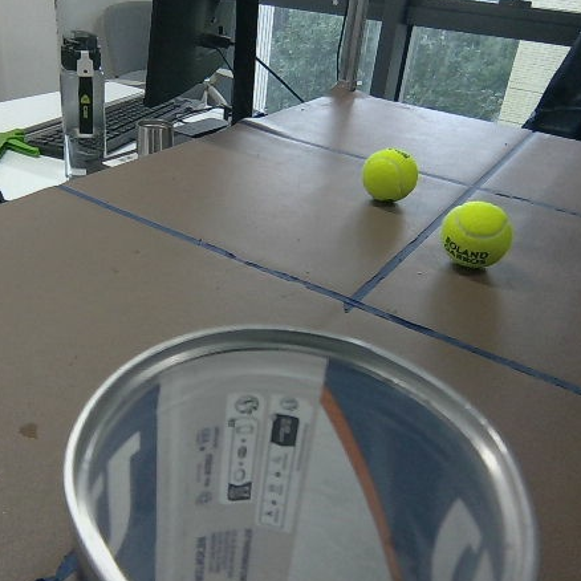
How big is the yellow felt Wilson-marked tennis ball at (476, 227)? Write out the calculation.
Physical span ≈ 6.7 cm
Edges: (476, 200), (476, 267)
Apparent span = 267 - 200 = 67 px
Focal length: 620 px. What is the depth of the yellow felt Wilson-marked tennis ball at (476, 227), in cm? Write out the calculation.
Depth = focal length · physical span / apparent span = 620 · 6.7 / 67 = 62.0 cm
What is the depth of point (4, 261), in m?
0.581
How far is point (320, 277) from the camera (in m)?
0.596
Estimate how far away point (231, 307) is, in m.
0.540
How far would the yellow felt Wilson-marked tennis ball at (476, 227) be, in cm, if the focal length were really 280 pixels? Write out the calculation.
Depth = focal length · physical span / apparent span = 280 · 6.7 / 67 = 28.0 cm
